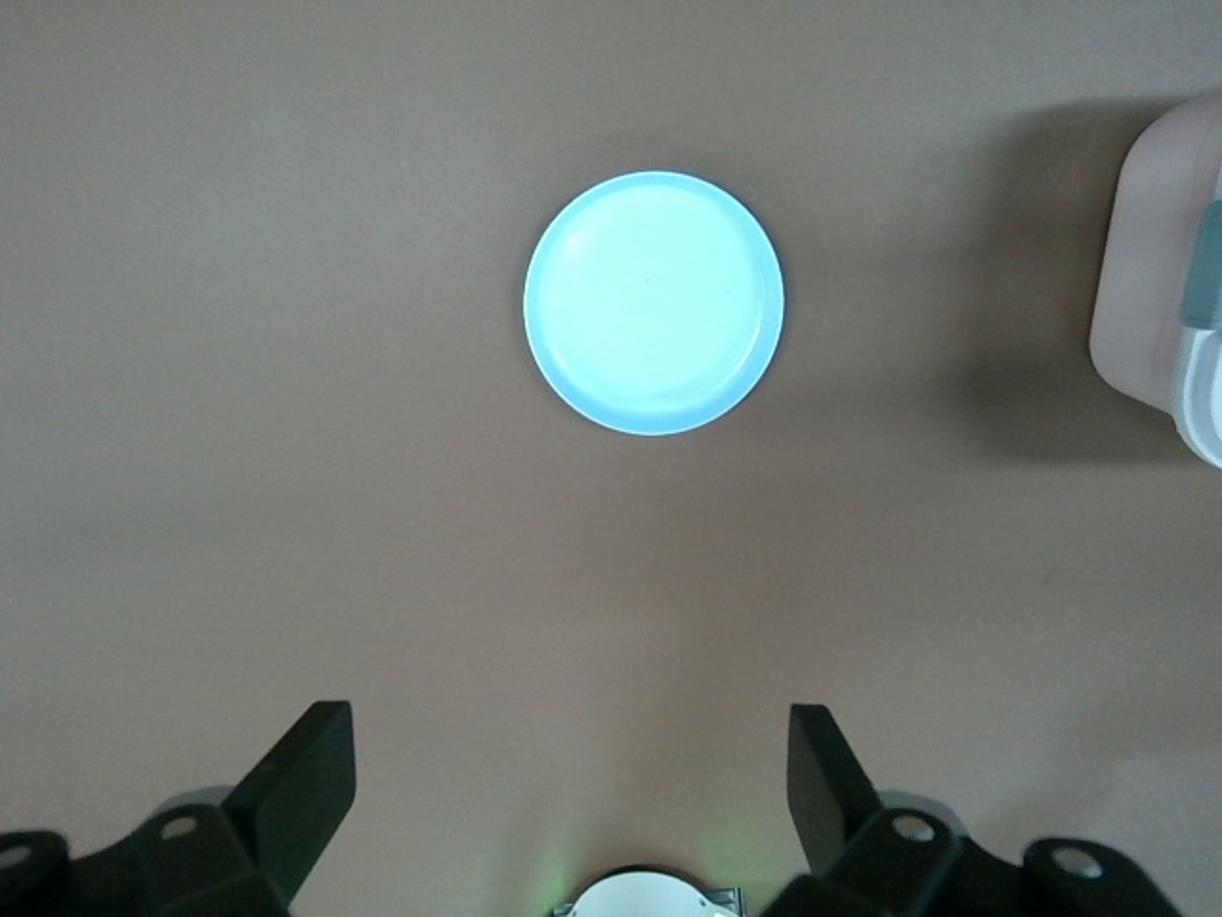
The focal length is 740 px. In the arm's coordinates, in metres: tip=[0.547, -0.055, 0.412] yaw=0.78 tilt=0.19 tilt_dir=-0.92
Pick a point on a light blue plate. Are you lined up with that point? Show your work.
Light blue plate: pixel (655, 295)
Spot straight below the gripper: (616, 398)
Gap right in the picture: about 0.031 m
Gap up in the picture: about 0.076 m
Picture right, in the arm's axes = (cos(yaw), sin(yaw)) = (cos(0.78), sin(0.78)) = (0.711, 0.703)
Picture up, in the arm's axes = (-sin(yaw), cos(yaw)) = (-0.703, 0.711)
Move = gap right * picture right + gap up * picture up = 0.031 * (0.711, 0.703) + 0.076 * (-0.703, 0.711) = (-0.031, 0.076) m
New position = tip + move = (0.547, -0.055) + (-0.031, 0.076) = (0.516, 0.021) m
Length of the move = sqrt((-0.031)^2 + 0.076^2) = 0.082 m
Lined up (within 0.02 m)? 0.082 >= 0.02, so no
